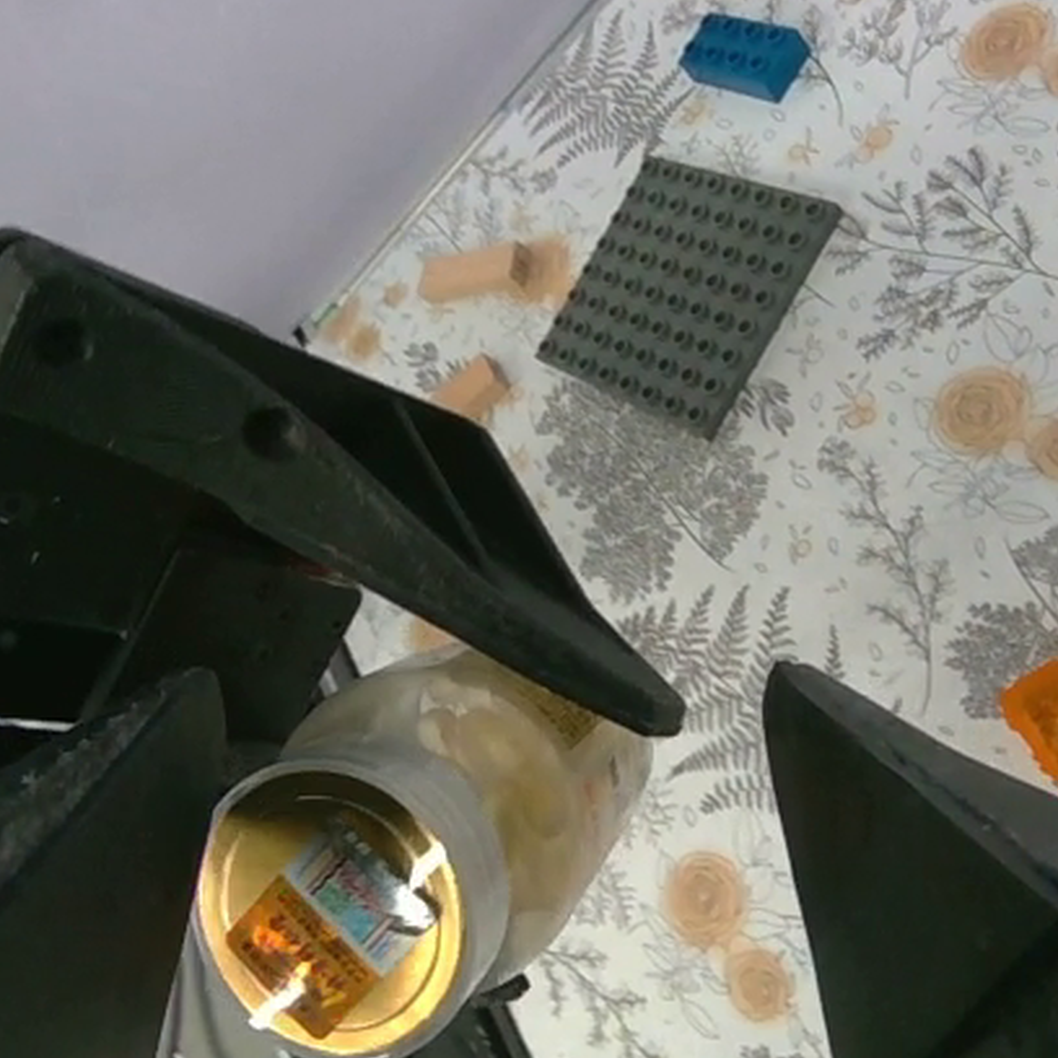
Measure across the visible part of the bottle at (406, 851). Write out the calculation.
True span ≈ 6.6 cm
Edge pixels: (246, 1008), (562, 701)
Span in pixels = √((562 - 246)² + (1008 - 701)²) = 441 px
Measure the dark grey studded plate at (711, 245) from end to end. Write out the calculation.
True span ≈ 12.8 cm
Edge pixels: (624, 400), (747, 181)
Span in pixels = √((747 - 624)² + (400 - 181)²) = 251 px
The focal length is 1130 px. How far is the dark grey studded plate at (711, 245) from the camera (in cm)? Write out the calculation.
Distance from the camera = focal length × true span / span in pixels = 1130 × 12.8 / 251 = 57.6 cm
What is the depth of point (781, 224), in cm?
55.0
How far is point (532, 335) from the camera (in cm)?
64.7
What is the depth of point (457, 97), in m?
0.790
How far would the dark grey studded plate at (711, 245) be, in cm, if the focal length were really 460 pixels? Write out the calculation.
Distance from the camera = focal length × true span / span in pixels = 460 × 12.8 / 251 = 23.5 cm
